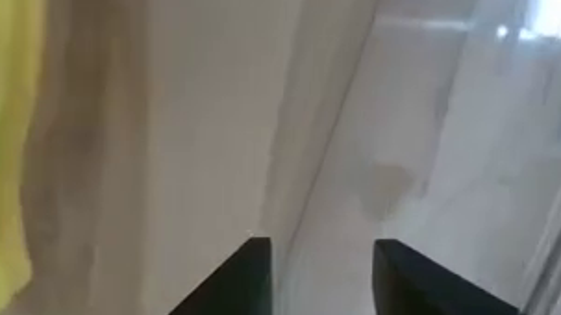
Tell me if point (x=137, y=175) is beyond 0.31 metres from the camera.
no
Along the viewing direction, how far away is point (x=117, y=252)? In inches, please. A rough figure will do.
I'd estimate 6 inches.
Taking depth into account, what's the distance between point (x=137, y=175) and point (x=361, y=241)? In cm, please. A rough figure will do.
Approximately 8 centimetres.
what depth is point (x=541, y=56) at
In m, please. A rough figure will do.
I'd say 0.19 metres.
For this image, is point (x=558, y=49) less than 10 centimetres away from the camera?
no
